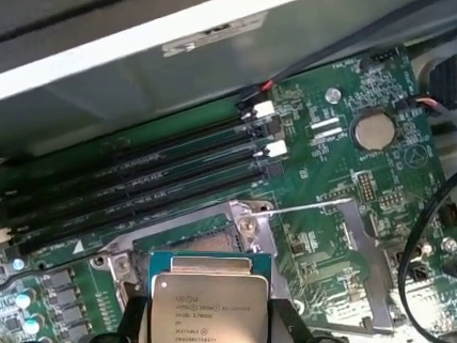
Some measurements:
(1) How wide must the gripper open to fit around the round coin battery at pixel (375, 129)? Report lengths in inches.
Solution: Roughly 0.9 in
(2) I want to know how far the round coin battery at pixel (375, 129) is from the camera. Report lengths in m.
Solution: Roughly 0.217 m
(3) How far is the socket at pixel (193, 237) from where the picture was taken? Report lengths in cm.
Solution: Roughly 22.5 cm
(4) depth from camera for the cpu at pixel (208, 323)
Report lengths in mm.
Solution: Roughly 138 mm
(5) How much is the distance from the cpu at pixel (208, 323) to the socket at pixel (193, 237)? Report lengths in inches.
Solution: Roughly 3.5 in
